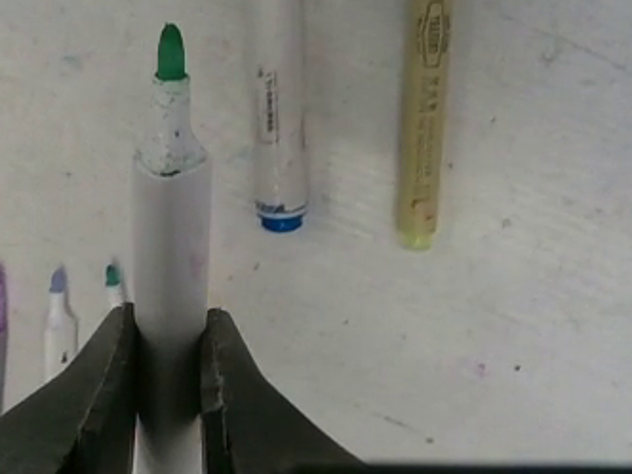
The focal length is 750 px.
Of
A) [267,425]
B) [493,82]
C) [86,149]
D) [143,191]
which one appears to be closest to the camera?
[267,425]

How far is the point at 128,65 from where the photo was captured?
0.23 meters

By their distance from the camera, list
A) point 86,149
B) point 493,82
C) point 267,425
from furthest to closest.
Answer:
point 86,149 → point 493,82 → point 267,425

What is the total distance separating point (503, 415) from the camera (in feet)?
0.84

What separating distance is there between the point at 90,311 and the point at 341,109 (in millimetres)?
118

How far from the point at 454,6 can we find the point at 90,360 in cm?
14.6

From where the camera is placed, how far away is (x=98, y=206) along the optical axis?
24.9cm

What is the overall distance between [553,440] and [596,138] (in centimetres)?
10.2

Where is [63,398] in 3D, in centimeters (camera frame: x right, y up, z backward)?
(-3.3, -2.1, -9.4)

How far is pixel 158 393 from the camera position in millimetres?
137

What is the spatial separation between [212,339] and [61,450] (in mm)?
49

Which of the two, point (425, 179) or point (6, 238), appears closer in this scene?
point (425, 179)

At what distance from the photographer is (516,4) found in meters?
0.21

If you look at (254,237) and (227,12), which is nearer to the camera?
(227,12)

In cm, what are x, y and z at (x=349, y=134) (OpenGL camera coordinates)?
(0.9, 3.1, -22.7)

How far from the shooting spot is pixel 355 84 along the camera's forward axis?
0.725 feet

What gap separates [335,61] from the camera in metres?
0.22

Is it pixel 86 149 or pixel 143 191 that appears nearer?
pixel 143 191

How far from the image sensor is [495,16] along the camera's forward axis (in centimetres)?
20.8

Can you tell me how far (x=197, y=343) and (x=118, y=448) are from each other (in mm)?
38

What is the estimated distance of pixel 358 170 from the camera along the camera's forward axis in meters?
0.23

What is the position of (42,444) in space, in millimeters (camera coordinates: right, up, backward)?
(-30, -23, -79)

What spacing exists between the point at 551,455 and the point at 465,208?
93mm
